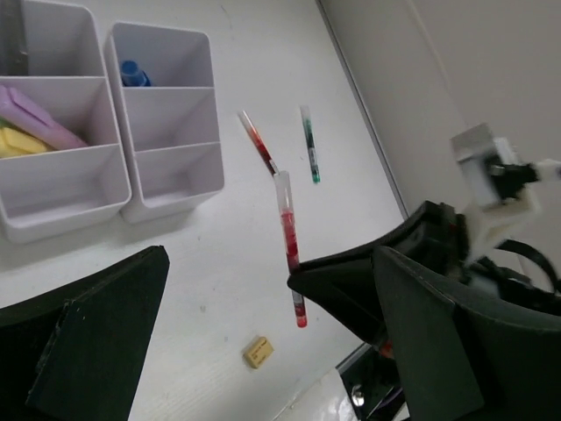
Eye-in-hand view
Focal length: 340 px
Question: After a horizontal flip of this photo, the gripper would be on which side of the blue-capped glue bottle near (132, 73): right or left?
Answer: Left.

Question: Turn the picture a full 360 degrees. Is the blue-capped glue bottle near (132, 73) now to the right or left of the pink highlighter near (40, 118)?
Answer: Right.

Question: Pushed sideways the short way to the frame's border, which border does the yellow highlighter near (12, 141) hit, left or right?
Answer: Left.

Question: If the photo were flipped horizontally, which side would the yellow highlighter near (12, 141) be on, left or right?
Answer: Right.

